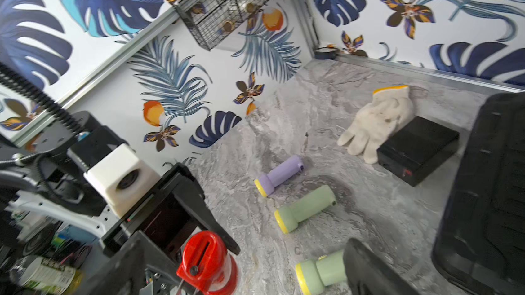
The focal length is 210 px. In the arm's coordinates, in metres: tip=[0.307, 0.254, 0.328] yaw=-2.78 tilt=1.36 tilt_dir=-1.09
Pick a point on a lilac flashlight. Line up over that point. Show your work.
Lilac flashlight: pixel (268, 181)
Going straight down, the gripper lands: below the picture
Error right in the picture: about -0.095 m
Error up in the picture: about 0.265 m
Picture right, in the arm's axes = (cos(yaw), sin(yaw)) = (cos(-2.78), sin(-2.78)) = (-0.935, -0.354)
Picture up, in the arm's axes = (-sin(yaw), cos(yaw)) = (0.354, -0.935)
Move = error right * picture right + error up * picture up = -0.095 * (-0.935, -0.354) + 0.265 * (0.354, -0.935) = (0.183, -0.214) m
Goal = tip + move = (0.307, 0.254) + (0.183, -0.214) = (0.490, 0.040) m
Distance to move = sqrt(0.183^2 + (-0.214)^2) = 0.282 m
Already lined up (within 0.02 m)? 0.282 >= 0.02, so no
